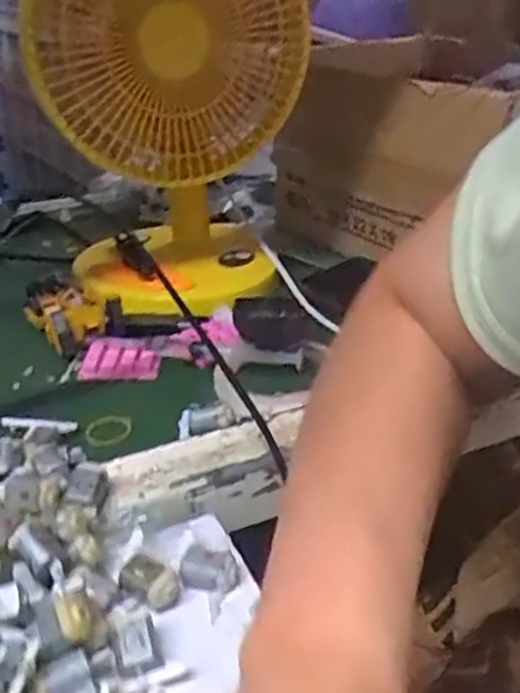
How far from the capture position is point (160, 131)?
59.0cm

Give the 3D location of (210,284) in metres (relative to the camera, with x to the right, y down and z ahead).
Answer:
(-0.044, -0.055, 0.659)

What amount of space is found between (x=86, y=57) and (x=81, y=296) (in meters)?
0.194

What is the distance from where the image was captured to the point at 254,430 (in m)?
0.470

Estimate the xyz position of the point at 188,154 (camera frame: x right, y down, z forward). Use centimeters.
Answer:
(-5.8, -15.6, 60.5)

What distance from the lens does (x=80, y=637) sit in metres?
0.322

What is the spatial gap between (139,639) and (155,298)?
361 millimetres

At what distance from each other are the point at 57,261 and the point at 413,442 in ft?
1.831

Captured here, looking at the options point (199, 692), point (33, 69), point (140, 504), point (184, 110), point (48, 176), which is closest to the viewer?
point (199, 692)

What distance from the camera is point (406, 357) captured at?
1.123 ft

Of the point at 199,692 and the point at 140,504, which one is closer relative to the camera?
the point at 199,692

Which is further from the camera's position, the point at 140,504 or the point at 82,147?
the point at 82,147

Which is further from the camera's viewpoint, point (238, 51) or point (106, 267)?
point (106, 267)

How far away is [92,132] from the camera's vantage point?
567 mm

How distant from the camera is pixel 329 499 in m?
0.297

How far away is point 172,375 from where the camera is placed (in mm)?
566

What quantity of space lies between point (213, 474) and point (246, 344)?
4.83 inches

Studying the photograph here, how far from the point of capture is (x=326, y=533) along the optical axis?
281 millimetres

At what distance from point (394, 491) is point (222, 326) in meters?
0.331

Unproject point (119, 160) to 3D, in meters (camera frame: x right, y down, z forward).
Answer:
(-0.112, -0.148, 0.591)

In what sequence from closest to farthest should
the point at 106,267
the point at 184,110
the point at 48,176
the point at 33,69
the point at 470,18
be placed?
the point at 33,69 < the point at 184,110 < the point at 106,267 < the point at 470,18 < the point at 48,176

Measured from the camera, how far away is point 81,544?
37.1 centimetres

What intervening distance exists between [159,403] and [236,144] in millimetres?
226
